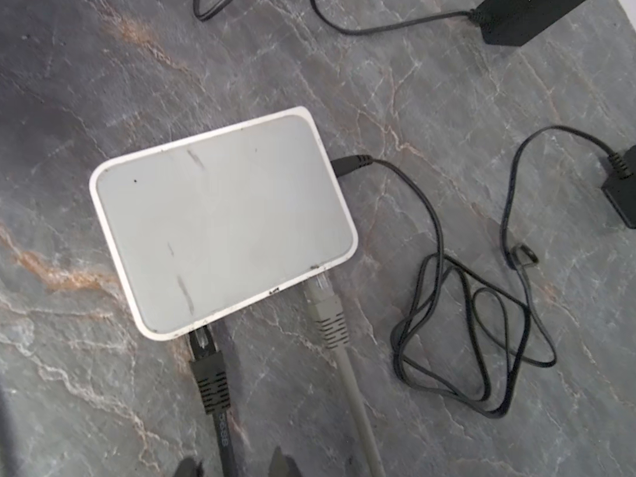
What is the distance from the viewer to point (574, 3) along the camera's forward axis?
0.268m

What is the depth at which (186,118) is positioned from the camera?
0.597 ft

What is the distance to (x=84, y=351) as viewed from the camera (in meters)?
0.142

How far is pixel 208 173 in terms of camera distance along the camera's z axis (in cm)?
15.9

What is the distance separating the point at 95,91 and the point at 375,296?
164mm

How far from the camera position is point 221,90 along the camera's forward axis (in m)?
0.193

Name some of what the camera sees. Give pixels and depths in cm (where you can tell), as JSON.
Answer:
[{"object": "black cable", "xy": [225, 439]}, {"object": "table", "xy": [577, 466], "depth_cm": 25.2}, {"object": "white switch", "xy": [225, 224], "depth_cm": 15.8}, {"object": "grey plug", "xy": [324, 308], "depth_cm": 18.1}, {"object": "messy black cord", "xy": [470, 332]}, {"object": "black plug", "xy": [207, 352], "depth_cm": 15.2}]

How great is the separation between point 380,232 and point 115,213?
5.35 inches

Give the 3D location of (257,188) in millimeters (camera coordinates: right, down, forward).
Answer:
(-27, -20, 168)

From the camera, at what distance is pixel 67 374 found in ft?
0.450

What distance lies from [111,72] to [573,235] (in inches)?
11.32

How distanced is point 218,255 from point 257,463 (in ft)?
0.288

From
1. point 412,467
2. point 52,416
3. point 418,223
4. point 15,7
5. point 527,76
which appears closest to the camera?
point 52,416

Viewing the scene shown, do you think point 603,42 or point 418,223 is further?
point 603,42

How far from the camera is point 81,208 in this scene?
15.2cm

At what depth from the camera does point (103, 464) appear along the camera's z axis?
5.41 inches

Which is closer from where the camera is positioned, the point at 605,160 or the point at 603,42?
the point at 605,160

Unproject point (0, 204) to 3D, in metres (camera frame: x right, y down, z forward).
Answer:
(-0.128, -0.013, 0.137)
